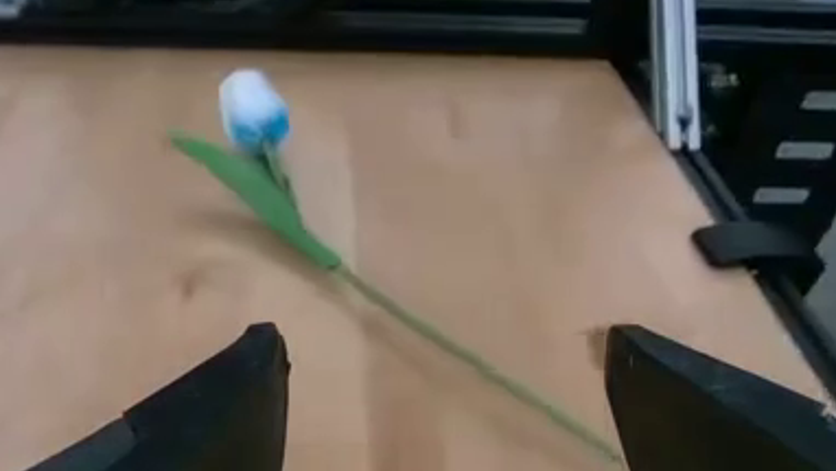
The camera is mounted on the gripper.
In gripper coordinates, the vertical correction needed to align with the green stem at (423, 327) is 8 centimetres down.
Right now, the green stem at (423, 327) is 18 centimetres from the gripper tips.
